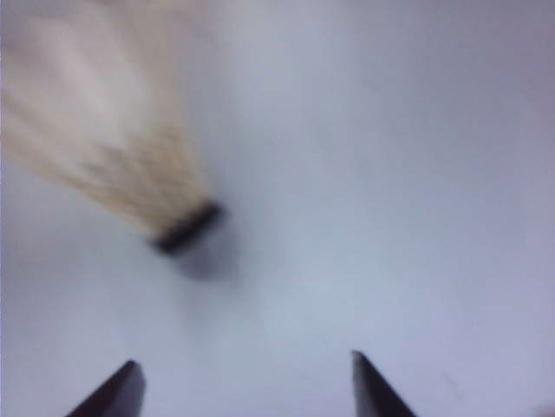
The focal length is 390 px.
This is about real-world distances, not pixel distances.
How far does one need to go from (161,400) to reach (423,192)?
0.128 metres

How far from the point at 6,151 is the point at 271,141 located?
9.5cm

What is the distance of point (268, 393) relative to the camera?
0.150 m

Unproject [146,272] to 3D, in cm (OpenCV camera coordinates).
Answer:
(-5.1, 2.3, 14.6)

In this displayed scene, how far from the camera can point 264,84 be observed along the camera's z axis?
15.2 centimetres

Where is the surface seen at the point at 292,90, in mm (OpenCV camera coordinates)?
(3, -46, 153)

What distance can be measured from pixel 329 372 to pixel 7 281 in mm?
123

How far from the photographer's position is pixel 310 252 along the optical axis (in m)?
0.153

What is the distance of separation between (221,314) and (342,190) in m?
0.066

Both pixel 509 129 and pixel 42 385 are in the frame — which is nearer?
pixel 42 385

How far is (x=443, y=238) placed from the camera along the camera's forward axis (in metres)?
0.158

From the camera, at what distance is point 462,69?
0.525ft

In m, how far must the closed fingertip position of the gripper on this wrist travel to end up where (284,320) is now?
0.057

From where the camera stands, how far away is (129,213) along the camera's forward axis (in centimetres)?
14.6

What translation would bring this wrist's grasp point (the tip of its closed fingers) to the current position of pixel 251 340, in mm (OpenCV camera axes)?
(-3, 12, 55)

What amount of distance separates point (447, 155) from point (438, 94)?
25 mm

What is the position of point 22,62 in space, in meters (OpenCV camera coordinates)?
(-0.094, -0.053, 0.142)

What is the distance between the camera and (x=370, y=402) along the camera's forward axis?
0.081 meters

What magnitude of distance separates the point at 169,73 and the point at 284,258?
0.268 ft

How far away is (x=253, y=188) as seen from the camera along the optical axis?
151 millimetres

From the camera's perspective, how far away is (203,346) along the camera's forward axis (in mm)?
148

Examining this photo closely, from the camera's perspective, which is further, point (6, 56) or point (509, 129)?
point (509, 129)

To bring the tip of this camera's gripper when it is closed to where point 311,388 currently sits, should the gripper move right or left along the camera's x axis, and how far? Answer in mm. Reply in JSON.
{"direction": "right", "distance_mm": 20}

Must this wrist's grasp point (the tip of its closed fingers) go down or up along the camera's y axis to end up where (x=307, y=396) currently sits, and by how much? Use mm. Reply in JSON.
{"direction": "down", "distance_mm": 34}
